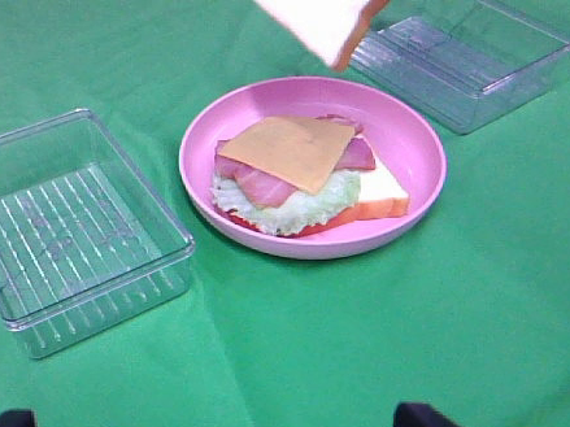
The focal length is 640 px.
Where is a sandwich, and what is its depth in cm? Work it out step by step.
Pixel: (294, 175)
Edges: (213, 176), (394, 176)
Span in pixels = 394 - 213 = 181 px
True span: about 14.2 cm
Distance from the camera = focal length * true span / span in pixels = 640 * 14.2 / 181 = 50.2 cm
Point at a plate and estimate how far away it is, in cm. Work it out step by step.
Pixel: (400, 135)
Edges: (179, 168), (446, 168)
Span in pixels = 446 - 179 = 267 px
True span: about 20.6 cm
Distance from the camera = focal length * true span / span in pixels = 640 * 20.6 / 267 = 49.4 cm
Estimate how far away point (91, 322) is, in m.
0.43
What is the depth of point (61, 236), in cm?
50.4
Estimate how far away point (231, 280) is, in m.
0.47
